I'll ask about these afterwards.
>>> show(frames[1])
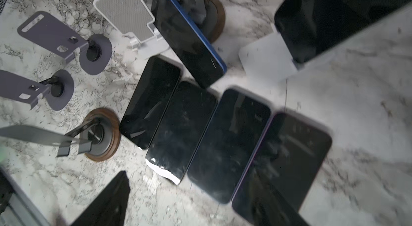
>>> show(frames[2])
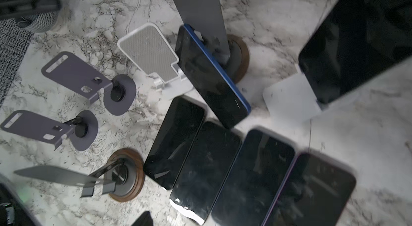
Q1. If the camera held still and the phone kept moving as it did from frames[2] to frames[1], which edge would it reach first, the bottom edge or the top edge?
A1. the top edge

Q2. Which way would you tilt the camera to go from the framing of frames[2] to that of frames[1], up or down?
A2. down

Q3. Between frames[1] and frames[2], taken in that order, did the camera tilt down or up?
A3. up

